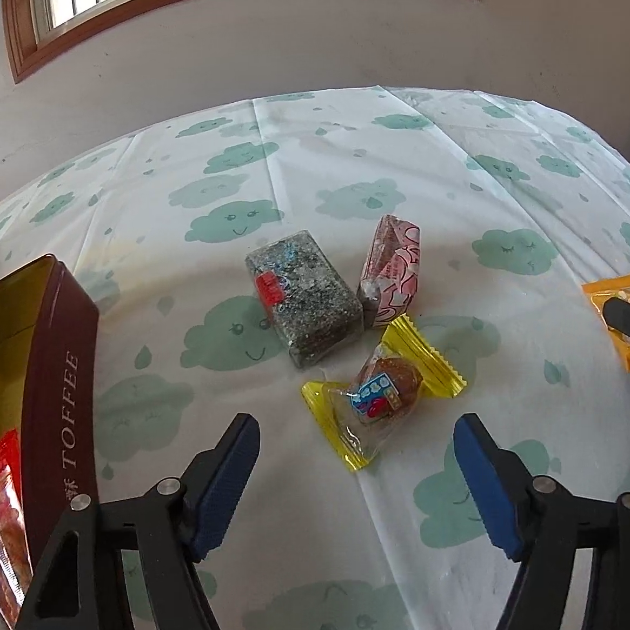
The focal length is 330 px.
In the camera's view, should the gripper head left or right to get from the packet @ (626, 294) to the yellow-wrapped candy @ (383, 392)?
=> left
Which direction, left or right, is a sideways-moving arm going if it passes over the packet @ (626, 294) before the pink wrapped snack?
=> left
